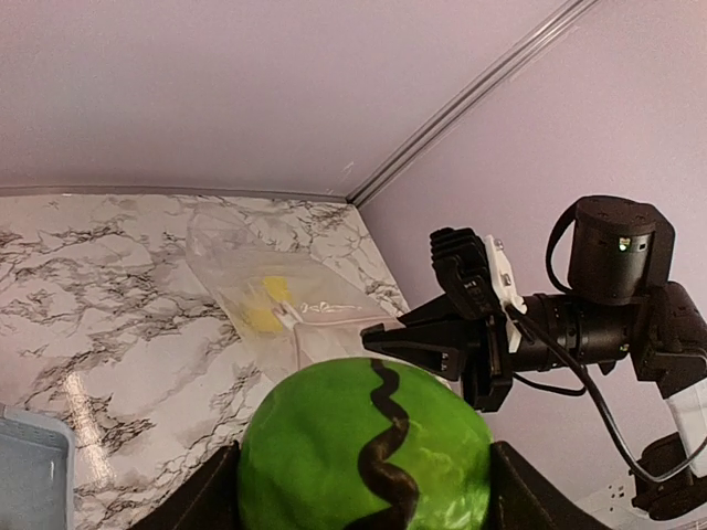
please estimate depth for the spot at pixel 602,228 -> 0.195 m
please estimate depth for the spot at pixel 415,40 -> 0.502 m
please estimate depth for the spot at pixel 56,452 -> 0.222 m
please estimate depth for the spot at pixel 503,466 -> 0.080 m
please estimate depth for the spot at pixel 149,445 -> 0.324 m
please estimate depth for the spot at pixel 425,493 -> 0.068 m
